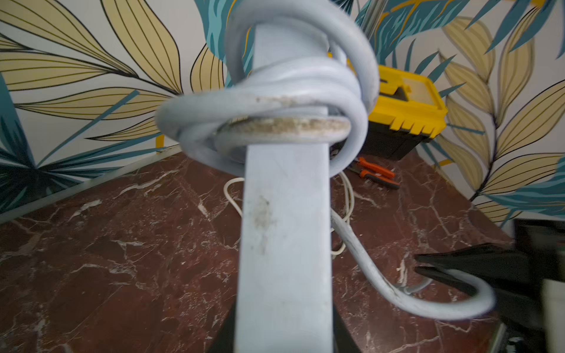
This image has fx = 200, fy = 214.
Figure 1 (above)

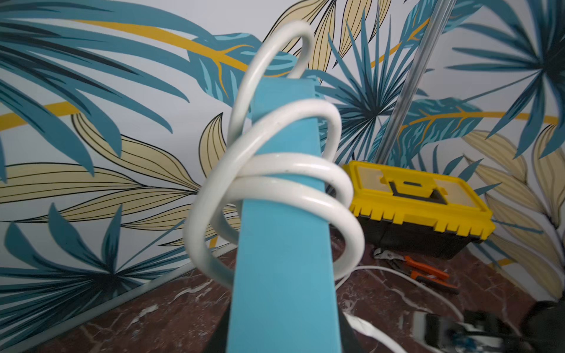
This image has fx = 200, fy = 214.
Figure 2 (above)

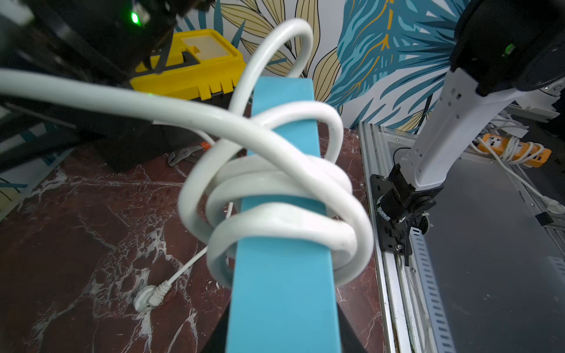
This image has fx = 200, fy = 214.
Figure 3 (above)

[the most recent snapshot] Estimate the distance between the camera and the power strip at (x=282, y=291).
Close to 5.9 centimetres.
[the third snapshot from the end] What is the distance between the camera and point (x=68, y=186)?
41.7 centimetres, roughly.
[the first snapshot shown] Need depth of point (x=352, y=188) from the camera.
The camera is 53.7 centimetres from point (x=352, y=188).
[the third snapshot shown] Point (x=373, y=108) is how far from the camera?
Maybe 65.0 centimetres.
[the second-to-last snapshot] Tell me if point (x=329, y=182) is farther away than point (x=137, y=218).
Nope.
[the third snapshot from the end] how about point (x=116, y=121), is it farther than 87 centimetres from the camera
Nope.
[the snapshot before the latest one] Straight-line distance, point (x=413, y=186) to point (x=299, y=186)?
57.6 centimetres
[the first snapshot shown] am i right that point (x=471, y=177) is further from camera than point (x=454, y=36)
Yep.
